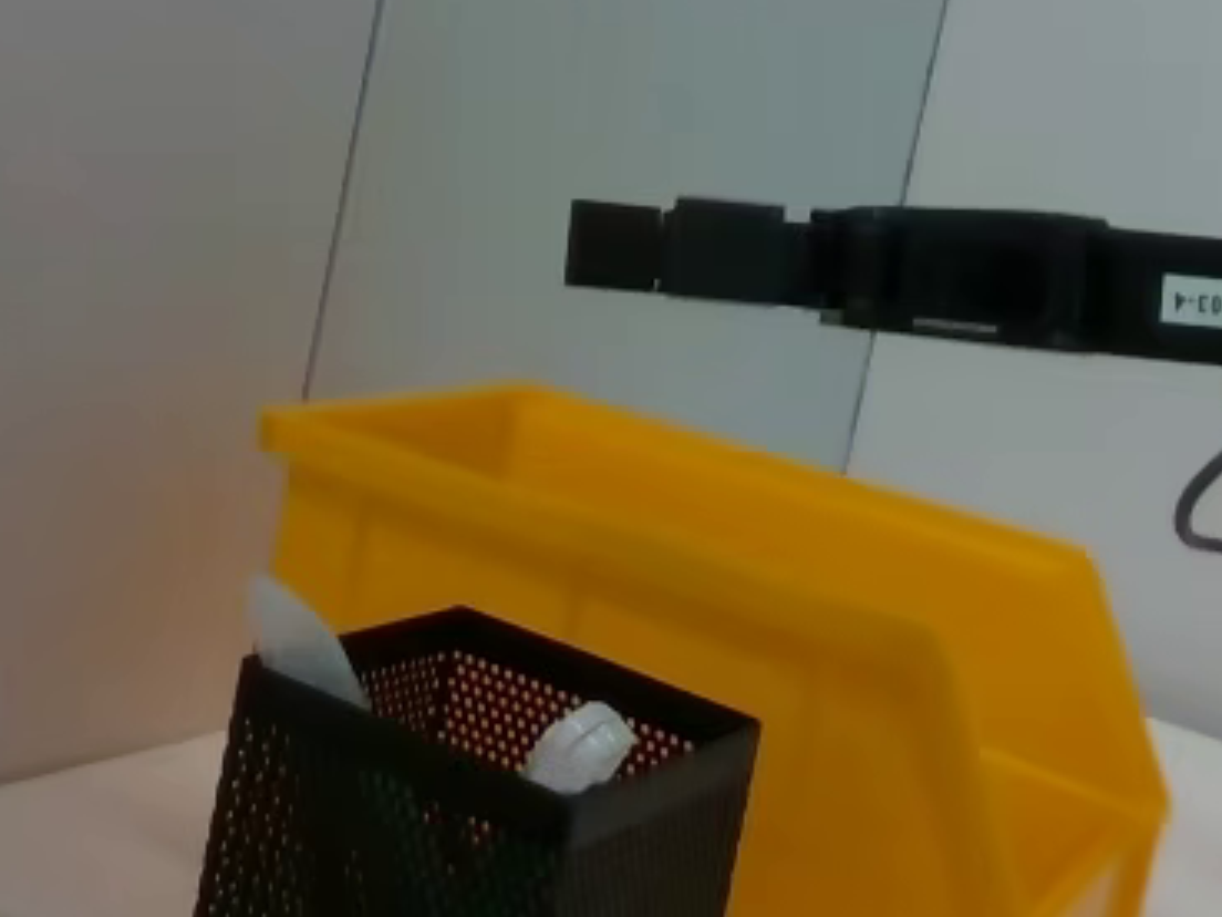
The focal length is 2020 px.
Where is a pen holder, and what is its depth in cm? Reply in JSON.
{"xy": [473, 822], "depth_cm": 33.0}
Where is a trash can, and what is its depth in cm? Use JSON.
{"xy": [821, 603], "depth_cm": 44.3}
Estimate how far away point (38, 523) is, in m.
0.542
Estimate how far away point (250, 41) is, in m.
0.574
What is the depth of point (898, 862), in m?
0.441
